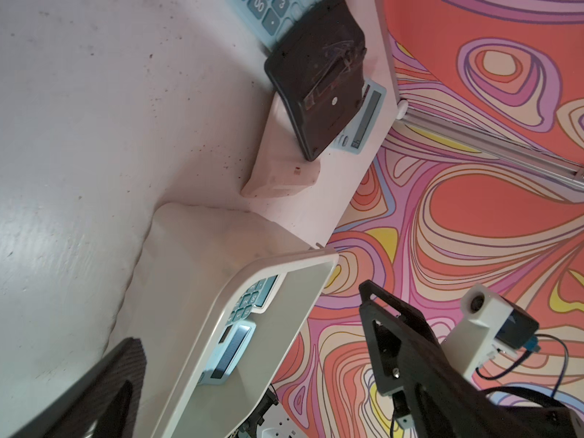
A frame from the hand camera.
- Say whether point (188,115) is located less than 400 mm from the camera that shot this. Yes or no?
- yes
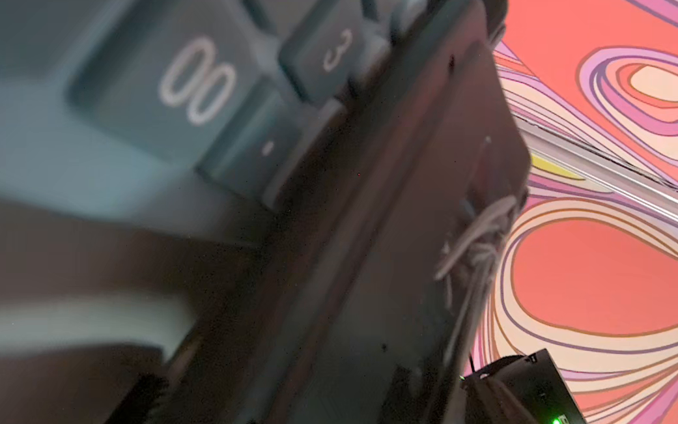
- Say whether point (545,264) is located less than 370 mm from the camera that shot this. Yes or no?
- no
